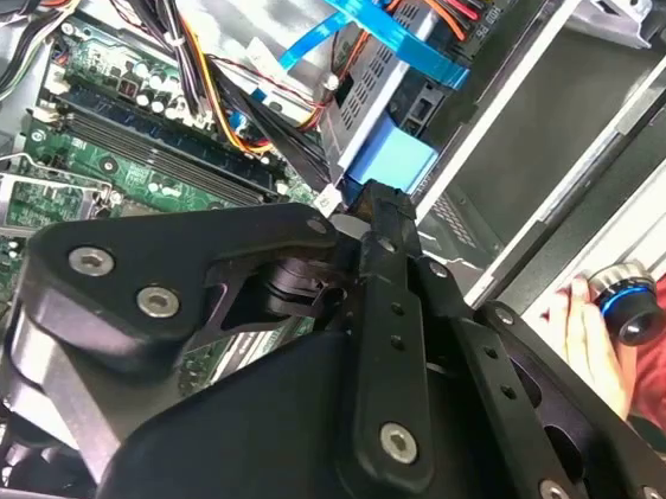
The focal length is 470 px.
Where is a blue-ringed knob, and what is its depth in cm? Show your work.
Position in the image: (627, 302)
Opposite edges: (612, 264), (647, 342)
Size in pixels = sqrt((647 - 612)^2 + (342 - 264)^2) = 85 px
Actual size: about 7.6 cm
Distance = focal length * actual size / size in pixels = 470 * 7.6 / 85 = 42.0 cm
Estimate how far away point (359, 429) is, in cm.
6.3
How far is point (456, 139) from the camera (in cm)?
18.8
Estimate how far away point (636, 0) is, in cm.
16.4
